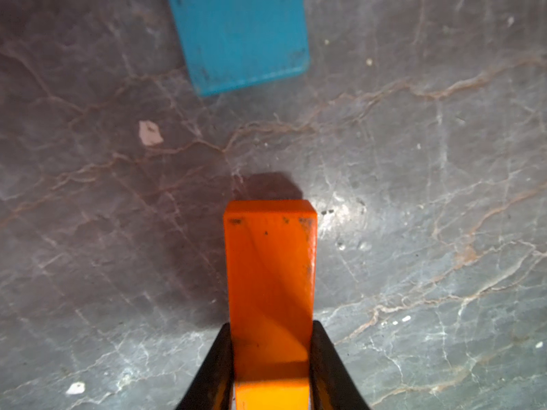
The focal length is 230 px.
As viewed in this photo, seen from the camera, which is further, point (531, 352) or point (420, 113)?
point (531, 352)

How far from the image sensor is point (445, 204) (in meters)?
0.10

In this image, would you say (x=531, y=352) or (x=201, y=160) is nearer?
(x=201, y=160)

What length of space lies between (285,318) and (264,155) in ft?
0.17

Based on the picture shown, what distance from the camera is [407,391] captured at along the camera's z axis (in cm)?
14.0

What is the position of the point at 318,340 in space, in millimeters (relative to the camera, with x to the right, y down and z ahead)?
(16, 44, 81)

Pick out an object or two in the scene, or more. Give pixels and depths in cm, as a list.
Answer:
- orange bar [269,266]: 7.2 cm
- blue bar [243,42]: 5.4 cm

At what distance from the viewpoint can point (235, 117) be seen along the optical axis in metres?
0.07

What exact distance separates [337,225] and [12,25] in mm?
110

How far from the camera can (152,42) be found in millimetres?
63

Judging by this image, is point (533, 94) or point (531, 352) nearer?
point (533, 94)

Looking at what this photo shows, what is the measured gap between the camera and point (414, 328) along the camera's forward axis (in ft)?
0.39

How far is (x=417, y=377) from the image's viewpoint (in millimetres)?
136

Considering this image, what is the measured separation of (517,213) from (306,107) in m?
0.11

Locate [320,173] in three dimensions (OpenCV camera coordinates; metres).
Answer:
(0.017, -0.011, 0.083)

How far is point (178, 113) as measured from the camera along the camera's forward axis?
7.0cm

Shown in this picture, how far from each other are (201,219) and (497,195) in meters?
0.12

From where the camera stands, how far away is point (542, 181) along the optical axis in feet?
0.32
